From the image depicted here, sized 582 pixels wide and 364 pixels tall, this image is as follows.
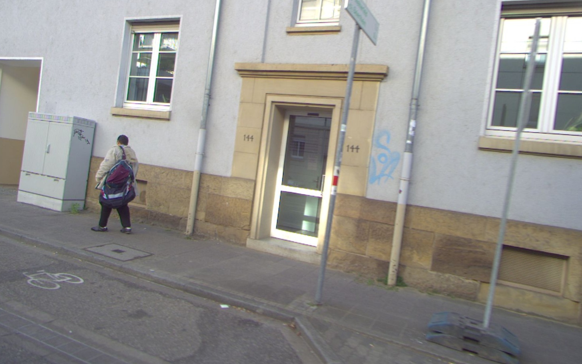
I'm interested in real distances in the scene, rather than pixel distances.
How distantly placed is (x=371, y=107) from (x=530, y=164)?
2191 mm

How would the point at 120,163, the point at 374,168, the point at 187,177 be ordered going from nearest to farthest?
the point at 374,168 → the point at 120,163 → the point at 187,177

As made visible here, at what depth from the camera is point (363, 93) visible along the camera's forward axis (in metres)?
5.85

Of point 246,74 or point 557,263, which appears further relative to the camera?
point 246,74

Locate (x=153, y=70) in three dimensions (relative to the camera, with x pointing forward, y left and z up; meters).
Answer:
(7.86, 2.75, 2.15)

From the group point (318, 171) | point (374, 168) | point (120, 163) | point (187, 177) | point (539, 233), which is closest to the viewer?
point (539, 233)

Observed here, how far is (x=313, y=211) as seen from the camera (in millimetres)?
8178

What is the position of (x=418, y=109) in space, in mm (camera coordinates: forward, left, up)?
(5497, -1780, 983)

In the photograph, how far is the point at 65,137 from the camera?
776 centimetres

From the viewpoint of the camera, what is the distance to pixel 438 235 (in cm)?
539

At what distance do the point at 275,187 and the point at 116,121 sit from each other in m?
3.66

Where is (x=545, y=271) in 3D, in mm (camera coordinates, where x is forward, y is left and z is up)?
(5027, -3233, -1092)

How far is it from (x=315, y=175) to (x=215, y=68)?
112 inches

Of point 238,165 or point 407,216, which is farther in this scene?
point 238,165

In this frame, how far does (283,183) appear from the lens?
22.8ft

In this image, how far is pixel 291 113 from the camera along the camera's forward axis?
6897 mm

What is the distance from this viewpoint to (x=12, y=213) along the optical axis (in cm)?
736

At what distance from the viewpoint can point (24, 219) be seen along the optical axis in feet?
22.6

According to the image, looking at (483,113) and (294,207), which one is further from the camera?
(294,207)

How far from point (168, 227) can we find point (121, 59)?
3529mm

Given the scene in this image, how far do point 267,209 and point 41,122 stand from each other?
5146mm

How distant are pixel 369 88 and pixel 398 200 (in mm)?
1646

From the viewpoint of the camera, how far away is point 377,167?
19.0 feet
